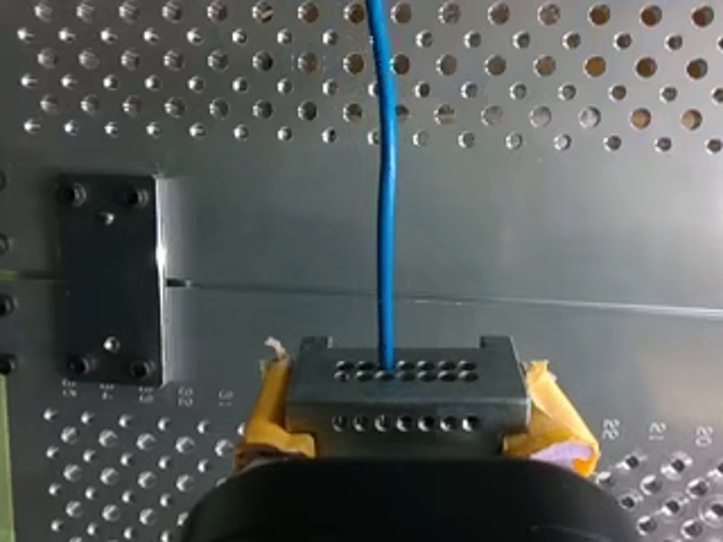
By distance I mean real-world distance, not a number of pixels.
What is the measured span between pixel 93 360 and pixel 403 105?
18.9 cm

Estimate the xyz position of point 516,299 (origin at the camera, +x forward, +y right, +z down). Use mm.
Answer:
(298, 69, 12)

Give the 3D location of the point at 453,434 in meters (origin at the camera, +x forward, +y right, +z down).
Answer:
(0.116, 0.016, 0.028)

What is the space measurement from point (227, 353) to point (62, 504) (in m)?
0.123

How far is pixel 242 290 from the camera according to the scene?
319 millimetres

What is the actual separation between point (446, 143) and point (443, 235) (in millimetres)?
40

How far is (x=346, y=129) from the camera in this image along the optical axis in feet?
0.980

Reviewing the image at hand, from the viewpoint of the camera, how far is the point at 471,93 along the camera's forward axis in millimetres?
291

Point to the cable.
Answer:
(387, 170)

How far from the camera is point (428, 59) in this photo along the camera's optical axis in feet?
0.945

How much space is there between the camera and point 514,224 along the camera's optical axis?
11.52 inches

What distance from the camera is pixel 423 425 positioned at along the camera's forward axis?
0.116m

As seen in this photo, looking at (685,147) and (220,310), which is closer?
(685,147)

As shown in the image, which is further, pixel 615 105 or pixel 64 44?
pixel 64 44

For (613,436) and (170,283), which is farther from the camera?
(170,283)

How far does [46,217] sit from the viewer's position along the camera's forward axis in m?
0.330

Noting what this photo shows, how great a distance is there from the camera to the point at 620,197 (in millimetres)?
284

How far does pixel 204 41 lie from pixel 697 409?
0.269 meters
